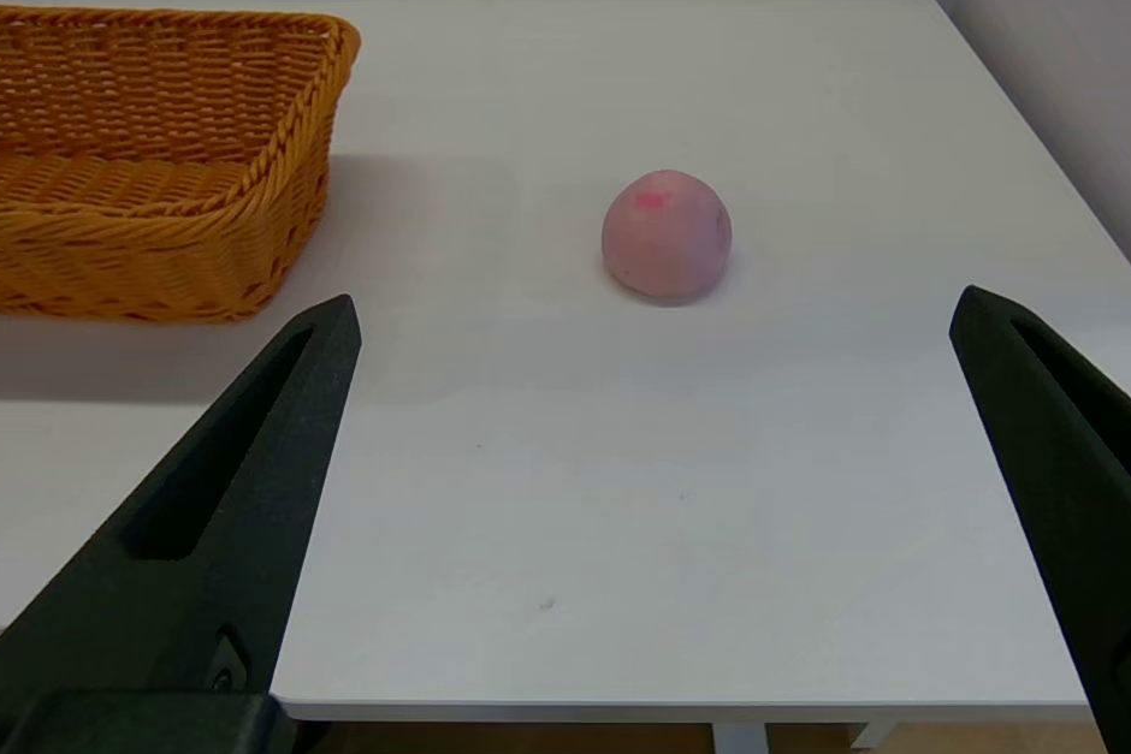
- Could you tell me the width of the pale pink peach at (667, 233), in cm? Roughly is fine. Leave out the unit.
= 6
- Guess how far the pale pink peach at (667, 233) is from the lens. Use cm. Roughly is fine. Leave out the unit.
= 36
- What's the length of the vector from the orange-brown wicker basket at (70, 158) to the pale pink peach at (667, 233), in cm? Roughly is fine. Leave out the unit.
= 37
